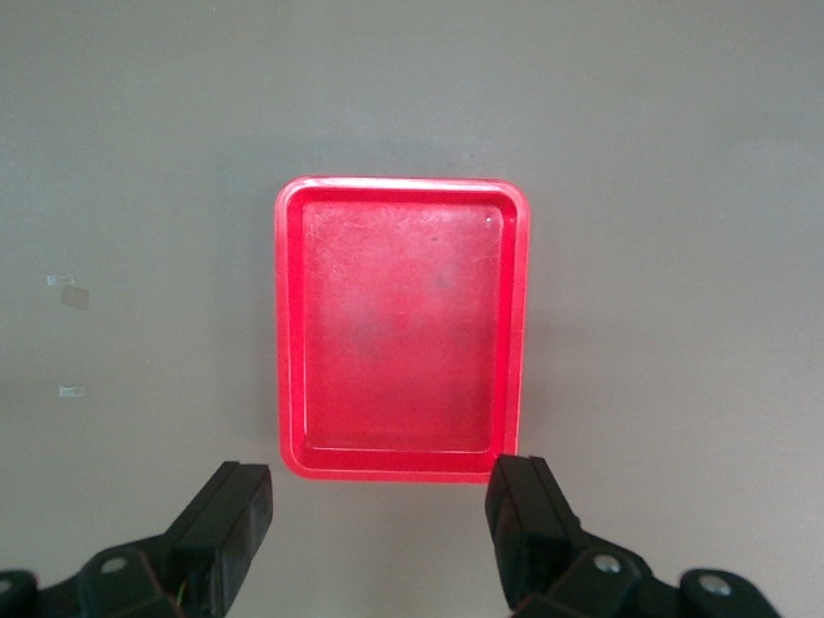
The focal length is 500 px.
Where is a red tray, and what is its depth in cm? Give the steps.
Location: (402, 273)
Edges: (396, 479), (402, 179)
Apparent size = √((402 - 396)² + (479 - 179)²) = 300 px
True size ≈ 32.8 cm
Distance = focal length × true size / apparent size = 500 × 32.8 / 300 = 54.7 cm
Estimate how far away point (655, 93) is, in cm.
52.0
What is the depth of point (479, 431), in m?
0.578
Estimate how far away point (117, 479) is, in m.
0.596
